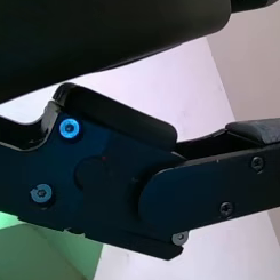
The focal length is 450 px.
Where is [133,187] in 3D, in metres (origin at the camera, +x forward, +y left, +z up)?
(0.089, 0.001, -0.009)

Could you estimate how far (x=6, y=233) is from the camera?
17.1 cm

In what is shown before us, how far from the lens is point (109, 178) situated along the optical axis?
87mm

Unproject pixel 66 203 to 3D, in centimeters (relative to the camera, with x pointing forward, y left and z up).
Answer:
(8.6, 1.3, -1.2)

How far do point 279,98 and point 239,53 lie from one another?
0.08 m

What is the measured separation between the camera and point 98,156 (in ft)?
0.28

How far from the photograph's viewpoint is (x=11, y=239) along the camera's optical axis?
0.17 m

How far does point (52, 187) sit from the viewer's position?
0.08 m

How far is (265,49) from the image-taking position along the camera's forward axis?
22.27 inches

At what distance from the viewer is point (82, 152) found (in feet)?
0.28

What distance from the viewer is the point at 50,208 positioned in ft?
0.28

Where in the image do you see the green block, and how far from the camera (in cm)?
[22,255], 18.0 cm
